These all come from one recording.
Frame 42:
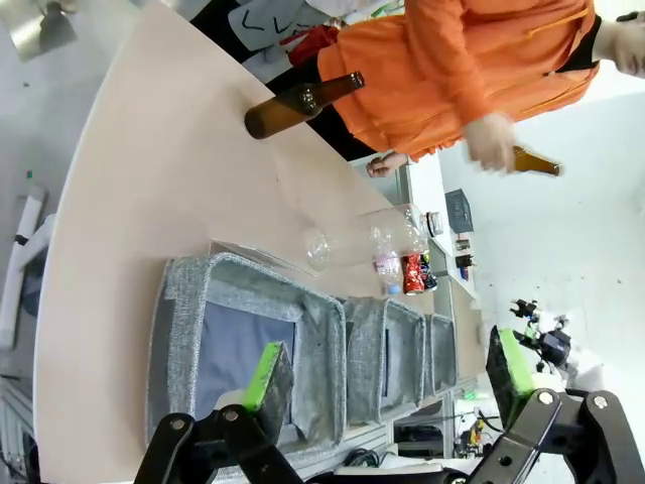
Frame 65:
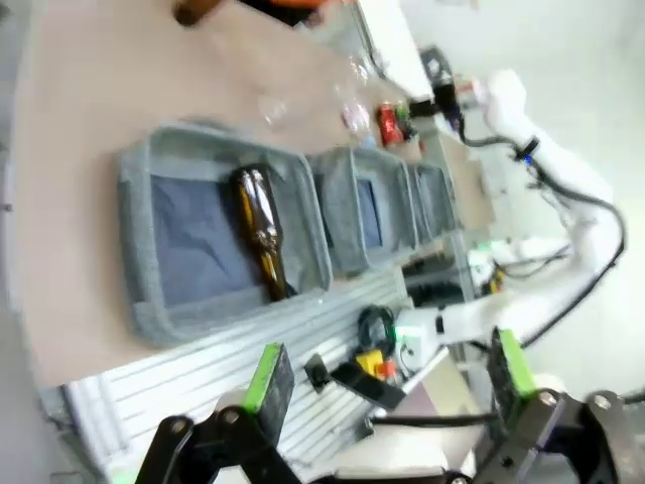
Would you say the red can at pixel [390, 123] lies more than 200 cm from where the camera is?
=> no
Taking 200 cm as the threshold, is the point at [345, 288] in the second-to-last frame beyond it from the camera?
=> no
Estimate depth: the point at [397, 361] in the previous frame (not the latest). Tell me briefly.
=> About 81 cm from the camera.
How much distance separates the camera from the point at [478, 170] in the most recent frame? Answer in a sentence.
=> That's 248 cm.
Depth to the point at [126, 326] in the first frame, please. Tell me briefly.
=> Looks like 32 cm.
